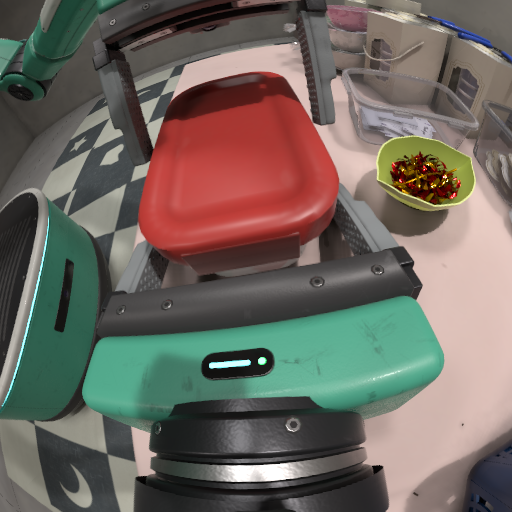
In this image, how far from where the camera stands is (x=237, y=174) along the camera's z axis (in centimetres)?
11.1

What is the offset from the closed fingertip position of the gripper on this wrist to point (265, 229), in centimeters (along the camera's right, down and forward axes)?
(0.9, 2.2, -7.2)

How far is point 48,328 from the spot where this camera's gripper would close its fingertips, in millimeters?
393

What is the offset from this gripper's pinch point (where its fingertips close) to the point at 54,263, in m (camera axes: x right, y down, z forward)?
(-0.352, 0.045, 0.159)

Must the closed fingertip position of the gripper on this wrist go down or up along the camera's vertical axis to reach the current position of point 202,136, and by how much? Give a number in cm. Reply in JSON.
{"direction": "up", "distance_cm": 4.1}

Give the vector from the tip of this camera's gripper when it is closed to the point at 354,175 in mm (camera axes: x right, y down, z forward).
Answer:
(88, -35, 19)

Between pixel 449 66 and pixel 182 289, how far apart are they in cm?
36.3

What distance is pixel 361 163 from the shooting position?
18.6 centimetres

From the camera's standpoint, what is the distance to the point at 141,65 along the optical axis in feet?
4.540

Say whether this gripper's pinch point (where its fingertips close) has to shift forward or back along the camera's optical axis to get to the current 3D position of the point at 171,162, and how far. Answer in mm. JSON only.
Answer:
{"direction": "back", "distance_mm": 38}

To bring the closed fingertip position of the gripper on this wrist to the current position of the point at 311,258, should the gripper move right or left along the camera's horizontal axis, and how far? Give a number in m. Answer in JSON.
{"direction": "right", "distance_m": 0.042}

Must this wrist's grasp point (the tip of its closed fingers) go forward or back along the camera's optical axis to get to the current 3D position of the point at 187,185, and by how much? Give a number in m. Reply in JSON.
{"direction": "back", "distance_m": 0.048}

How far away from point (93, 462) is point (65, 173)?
1.220m

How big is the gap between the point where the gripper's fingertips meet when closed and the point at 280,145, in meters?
0.056

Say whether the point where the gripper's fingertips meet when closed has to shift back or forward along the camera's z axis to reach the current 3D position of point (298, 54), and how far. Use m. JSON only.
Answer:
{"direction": "forward", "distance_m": 0.175}

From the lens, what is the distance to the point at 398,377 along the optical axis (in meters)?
0.045

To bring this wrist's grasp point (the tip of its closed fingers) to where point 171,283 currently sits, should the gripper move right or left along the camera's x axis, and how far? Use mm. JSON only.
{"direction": "left", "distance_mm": 55}

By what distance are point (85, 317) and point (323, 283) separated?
0.478 m

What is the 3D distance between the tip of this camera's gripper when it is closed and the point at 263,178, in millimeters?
56

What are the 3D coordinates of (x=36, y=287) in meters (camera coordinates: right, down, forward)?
(-0.357, 0.051, 0.273)
